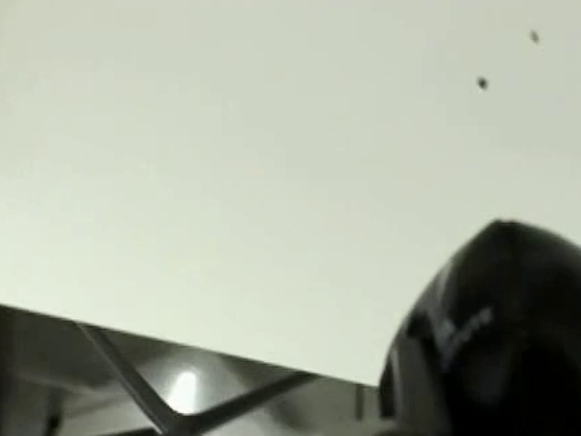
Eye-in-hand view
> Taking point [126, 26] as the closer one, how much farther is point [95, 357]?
1.24 m
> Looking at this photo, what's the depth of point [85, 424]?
1.82 m
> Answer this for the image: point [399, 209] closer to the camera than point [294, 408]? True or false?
true
